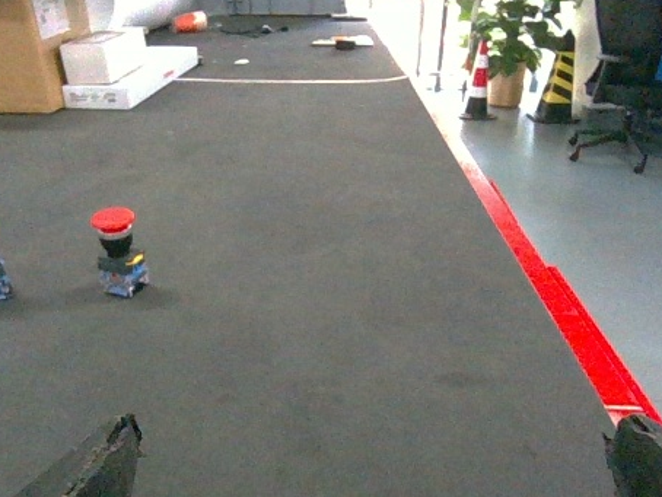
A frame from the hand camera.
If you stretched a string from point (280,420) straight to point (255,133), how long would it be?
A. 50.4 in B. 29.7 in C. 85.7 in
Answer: B. 29.7 in
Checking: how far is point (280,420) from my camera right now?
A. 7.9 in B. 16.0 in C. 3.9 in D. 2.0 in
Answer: B. 16.0 in
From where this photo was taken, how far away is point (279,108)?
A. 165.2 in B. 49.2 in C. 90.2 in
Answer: B. 49.2 in
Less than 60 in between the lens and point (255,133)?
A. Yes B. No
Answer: A. Yes
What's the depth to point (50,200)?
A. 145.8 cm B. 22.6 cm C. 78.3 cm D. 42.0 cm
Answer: C. 78.3 cm
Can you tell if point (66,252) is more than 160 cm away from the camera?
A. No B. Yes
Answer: A. No
